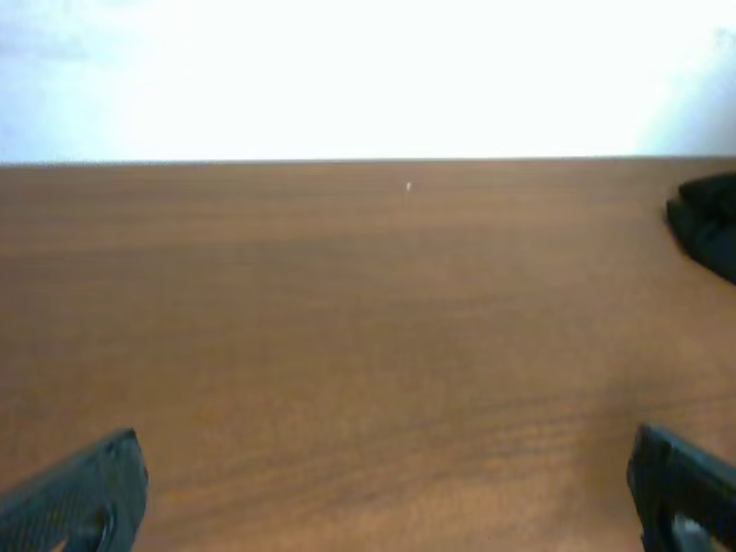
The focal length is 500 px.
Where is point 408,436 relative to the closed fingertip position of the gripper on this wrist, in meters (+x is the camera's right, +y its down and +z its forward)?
(0.027, 0.084, 0.271)

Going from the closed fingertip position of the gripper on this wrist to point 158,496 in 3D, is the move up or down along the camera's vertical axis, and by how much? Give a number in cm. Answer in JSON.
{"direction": "down", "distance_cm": 10.3}

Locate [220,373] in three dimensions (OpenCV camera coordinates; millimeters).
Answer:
(-113, 75, 386)

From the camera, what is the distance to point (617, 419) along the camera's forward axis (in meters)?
0.40

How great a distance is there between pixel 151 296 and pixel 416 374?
0.770 ft

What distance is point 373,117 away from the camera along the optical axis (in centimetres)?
60.9

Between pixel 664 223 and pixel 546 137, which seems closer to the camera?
pixel 664 223

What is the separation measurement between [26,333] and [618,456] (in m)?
0.47

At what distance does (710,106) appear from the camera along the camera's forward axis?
72.6 centimetres

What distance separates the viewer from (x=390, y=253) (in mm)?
514

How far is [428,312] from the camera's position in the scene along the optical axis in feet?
1.51

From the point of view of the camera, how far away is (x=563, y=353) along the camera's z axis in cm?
44.3

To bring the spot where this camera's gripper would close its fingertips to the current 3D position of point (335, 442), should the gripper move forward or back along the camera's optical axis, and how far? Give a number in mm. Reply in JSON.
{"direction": "forward", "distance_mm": 260}

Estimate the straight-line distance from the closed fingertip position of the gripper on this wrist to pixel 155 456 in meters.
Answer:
0.29

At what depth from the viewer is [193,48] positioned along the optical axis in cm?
50.9

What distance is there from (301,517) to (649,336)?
14.47 inches

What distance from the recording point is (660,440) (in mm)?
83

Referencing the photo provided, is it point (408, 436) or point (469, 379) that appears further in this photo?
point (469, 379)

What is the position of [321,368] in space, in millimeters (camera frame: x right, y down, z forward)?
(-37, 74, 401)

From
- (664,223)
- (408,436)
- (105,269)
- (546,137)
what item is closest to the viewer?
(408,436)

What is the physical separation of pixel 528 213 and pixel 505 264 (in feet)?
0.37

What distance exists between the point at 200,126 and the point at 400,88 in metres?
0.23

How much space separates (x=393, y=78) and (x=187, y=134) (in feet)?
0.80

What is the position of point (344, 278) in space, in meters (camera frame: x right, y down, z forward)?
(-0.022, 0.002, 0.480)

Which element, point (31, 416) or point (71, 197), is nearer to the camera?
point (31, 416)

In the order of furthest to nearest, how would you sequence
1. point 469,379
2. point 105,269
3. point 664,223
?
point 664,223 > point 105,269 > point 469,379

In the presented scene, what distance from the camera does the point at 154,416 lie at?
1.158 ft
